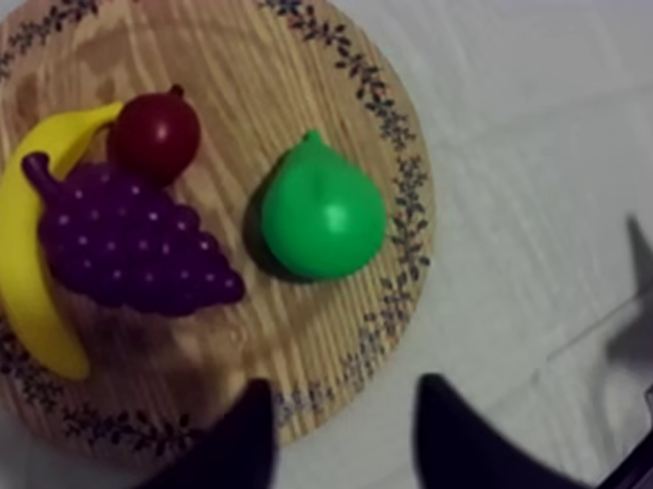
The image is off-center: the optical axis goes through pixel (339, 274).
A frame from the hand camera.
- Suppose the camera sits at the origin with axes x right, y down, z forward. Where, in inches, is the banana?
= (-6.4, -0.3, 10.0)
- Give the position of the pear in the camera frame (x right, y down, z forward), in inches.
= (-0.4, -1.2, 11.2)
